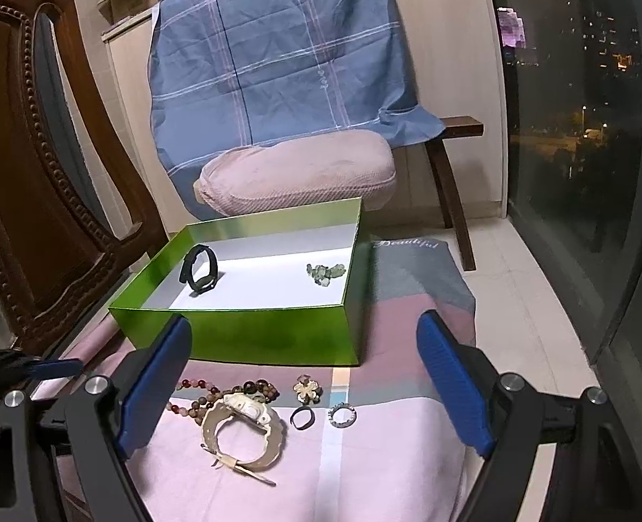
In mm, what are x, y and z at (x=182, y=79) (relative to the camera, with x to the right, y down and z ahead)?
(-511, -661, 1002)

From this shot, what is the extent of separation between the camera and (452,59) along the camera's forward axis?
0.911 meters

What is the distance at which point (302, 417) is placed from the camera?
0.253 meters

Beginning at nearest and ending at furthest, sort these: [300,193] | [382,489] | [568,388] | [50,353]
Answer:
[382,489] < [50,353] < [300,193] < [568,388]

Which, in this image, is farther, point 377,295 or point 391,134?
point 391,134

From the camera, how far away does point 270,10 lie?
87.3cm

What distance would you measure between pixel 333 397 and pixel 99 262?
0.348 m

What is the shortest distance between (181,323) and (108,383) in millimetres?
39

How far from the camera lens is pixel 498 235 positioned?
3.731ft

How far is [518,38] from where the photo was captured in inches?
30.02

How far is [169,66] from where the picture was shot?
98.2 cm

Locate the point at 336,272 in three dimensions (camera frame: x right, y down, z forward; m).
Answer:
(0.019, 0.015, 0.409)

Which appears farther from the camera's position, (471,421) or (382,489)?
(382,489)

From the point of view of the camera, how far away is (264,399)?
0.271 metres

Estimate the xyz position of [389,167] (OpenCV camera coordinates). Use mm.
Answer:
(120, -161, 549)

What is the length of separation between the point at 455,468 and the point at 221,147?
1.097 metres

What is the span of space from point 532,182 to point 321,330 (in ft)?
3.513

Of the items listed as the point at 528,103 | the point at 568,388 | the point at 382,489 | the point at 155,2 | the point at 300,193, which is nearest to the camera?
the point at 382,489

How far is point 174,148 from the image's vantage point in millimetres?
1029

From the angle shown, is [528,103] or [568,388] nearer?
[568,388]

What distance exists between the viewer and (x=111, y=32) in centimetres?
97.1

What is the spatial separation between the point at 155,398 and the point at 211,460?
0.645 ft

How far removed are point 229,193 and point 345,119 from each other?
0.640 meters
